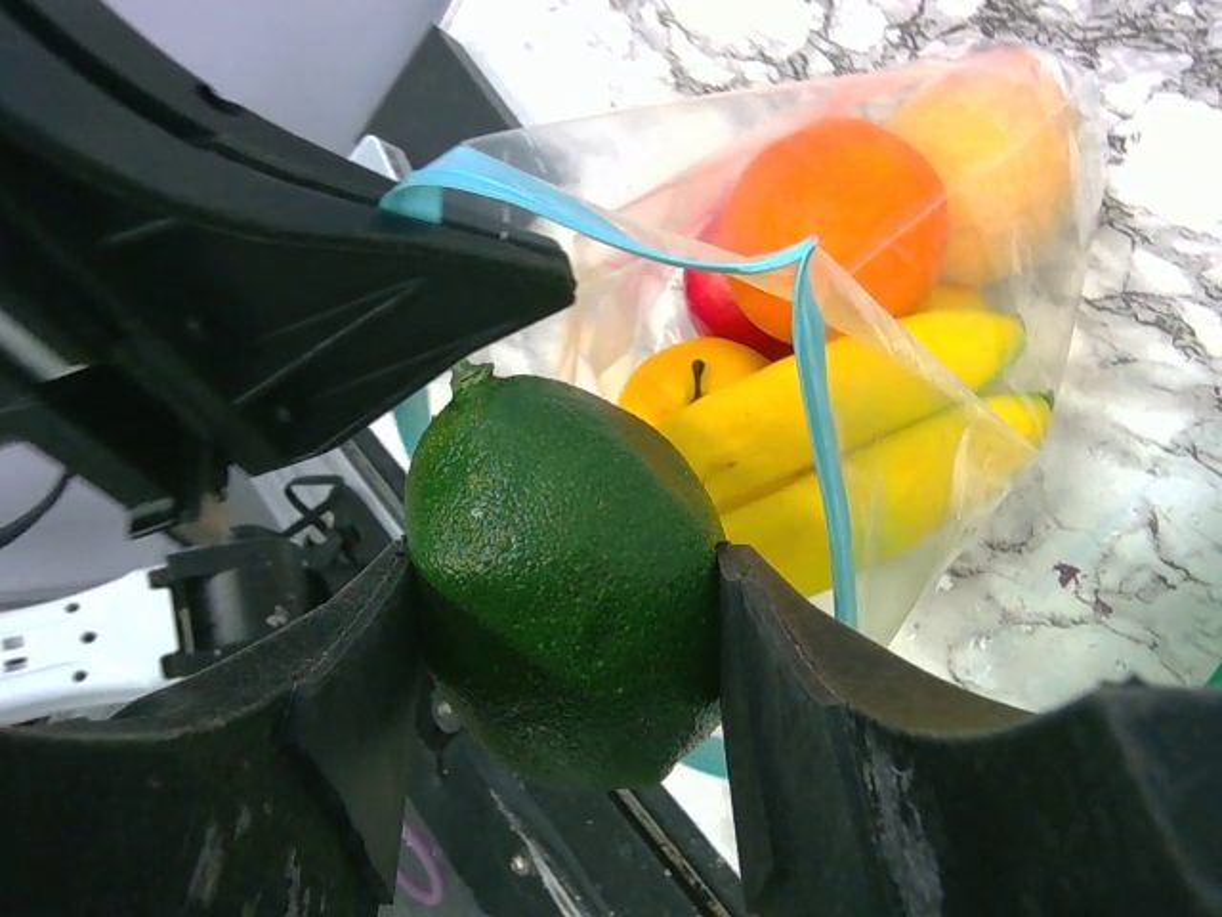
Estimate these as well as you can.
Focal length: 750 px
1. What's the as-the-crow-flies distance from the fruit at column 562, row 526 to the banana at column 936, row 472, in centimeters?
Approximately 15 centimeters.
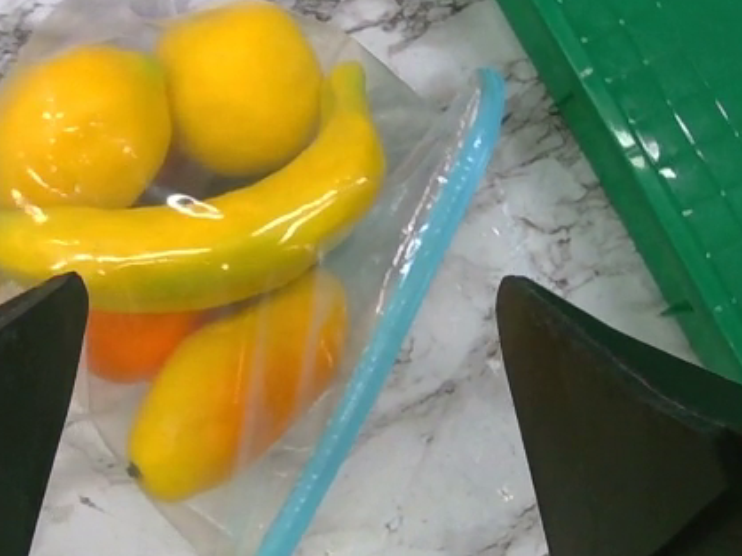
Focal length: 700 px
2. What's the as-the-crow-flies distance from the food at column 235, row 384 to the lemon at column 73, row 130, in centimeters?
Approximately 11 centimeters.
